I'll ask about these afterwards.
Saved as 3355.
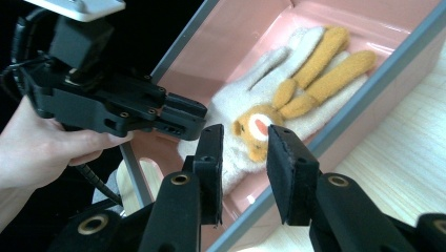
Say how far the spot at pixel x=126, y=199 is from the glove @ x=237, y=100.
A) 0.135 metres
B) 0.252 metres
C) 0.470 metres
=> B
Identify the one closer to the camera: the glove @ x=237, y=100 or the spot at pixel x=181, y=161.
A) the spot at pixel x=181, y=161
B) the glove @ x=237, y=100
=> B
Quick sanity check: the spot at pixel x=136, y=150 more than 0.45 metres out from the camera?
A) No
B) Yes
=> A
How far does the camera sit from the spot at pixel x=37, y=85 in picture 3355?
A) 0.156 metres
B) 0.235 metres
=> A
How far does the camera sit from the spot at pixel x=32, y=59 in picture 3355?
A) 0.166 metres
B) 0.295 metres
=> A
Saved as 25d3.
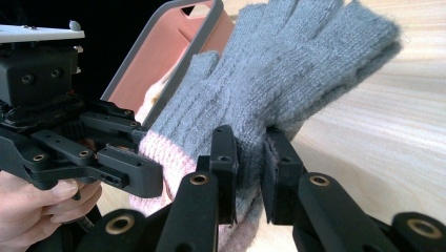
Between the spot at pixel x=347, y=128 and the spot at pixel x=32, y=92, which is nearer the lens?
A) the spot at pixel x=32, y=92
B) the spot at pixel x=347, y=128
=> A
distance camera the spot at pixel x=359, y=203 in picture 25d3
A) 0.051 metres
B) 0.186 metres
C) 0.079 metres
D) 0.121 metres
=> B
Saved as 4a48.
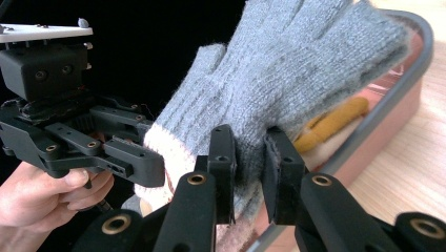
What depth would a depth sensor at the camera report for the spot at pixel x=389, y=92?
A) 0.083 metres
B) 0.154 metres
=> B
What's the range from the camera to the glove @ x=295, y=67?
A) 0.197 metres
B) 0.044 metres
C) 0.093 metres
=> C
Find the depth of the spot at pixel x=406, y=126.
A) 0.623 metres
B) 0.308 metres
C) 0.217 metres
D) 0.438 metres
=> C
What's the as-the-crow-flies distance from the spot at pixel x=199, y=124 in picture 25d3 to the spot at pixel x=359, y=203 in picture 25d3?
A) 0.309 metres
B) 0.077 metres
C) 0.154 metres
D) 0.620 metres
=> C
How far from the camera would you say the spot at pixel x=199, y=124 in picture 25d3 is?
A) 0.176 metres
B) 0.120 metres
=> B
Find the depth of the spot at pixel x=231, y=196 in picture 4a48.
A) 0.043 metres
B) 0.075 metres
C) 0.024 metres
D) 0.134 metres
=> B
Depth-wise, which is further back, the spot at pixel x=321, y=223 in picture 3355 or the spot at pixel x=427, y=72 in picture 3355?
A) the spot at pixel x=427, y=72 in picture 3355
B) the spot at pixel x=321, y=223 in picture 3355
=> A
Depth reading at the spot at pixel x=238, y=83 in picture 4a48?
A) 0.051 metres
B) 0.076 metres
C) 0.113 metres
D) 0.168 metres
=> C
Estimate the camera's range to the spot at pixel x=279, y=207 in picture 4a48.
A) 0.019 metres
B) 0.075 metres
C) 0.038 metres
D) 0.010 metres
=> B
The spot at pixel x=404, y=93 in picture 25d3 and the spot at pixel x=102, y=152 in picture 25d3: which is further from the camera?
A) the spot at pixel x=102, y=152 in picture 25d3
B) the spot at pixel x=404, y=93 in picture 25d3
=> B
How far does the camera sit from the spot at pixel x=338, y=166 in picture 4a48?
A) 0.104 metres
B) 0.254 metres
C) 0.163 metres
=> C
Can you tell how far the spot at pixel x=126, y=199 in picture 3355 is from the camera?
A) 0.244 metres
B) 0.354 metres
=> B
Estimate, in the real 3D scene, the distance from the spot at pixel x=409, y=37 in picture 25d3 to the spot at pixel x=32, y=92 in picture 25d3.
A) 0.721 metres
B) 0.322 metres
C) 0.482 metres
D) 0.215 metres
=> B
